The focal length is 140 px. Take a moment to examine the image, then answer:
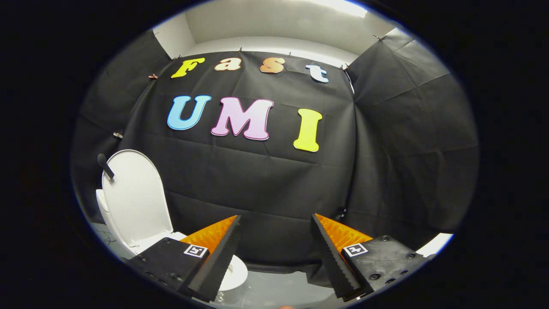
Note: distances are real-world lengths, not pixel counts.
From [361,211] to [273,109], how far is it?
34.80 inches

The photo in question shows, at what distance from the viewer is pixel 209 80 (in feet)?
2.682

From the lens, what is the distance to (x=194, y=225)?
0.639 meters

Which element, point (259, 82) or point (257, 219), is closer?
point (257, 219)

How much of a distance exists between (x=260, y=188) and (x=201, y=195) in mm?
339

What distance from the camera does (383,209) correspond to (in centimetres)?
55.7

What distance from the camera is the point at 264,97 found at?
0.812 m

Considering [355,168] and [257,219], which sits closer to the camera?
[257,219]

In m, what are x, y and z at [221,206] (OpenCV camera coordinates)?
(-0.307, 0.288, 0.680)

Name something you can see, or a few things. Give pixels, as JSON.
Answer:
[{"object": "white oval plastic toilet lid", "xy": [134, 197]}]

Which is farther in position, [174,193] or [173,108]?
[173,108]

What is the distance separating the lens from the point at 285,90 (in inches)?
32.97

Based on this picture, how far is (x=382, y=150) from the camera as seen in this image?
0.651m

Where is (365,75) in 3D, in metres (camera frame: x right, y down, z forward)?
(0.670, -0.743, 0.719)

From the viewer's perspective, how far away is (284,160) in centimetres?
75.5

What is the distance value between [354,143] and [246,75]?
0.929m

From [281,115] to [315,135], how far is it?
0.244 m

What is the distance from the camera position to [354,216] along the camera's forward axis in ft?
2.303
